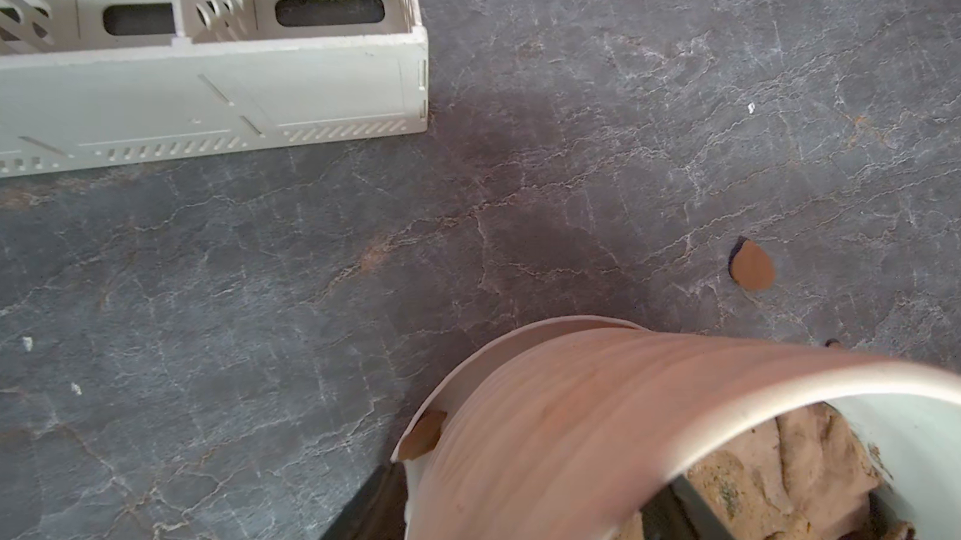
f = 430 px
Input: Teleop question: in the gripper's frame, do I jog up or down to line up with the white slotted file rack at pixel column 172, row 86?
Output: up
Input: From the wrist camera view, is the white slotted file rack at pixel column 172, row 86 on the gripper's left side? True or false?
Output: true
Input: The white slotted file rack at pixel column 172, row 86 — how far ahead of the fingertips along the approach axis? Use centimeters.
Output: 10 centimeters
